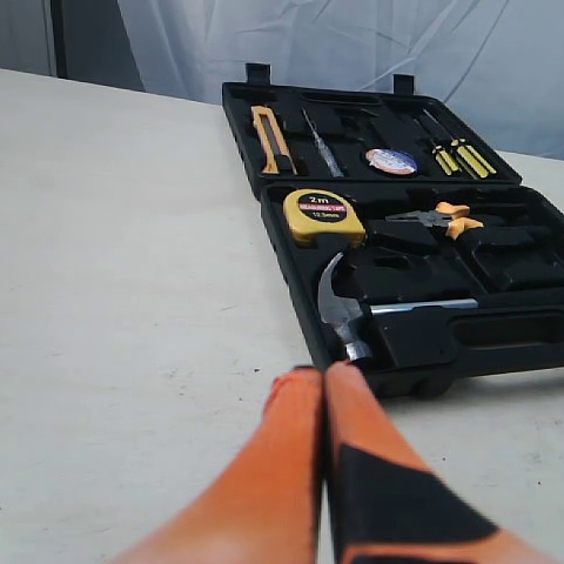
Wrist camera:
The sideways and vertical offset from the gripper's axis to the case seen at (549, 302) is 16 cm to the right and 10 cm down.
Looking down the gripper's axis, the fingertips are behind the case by 26 cm.
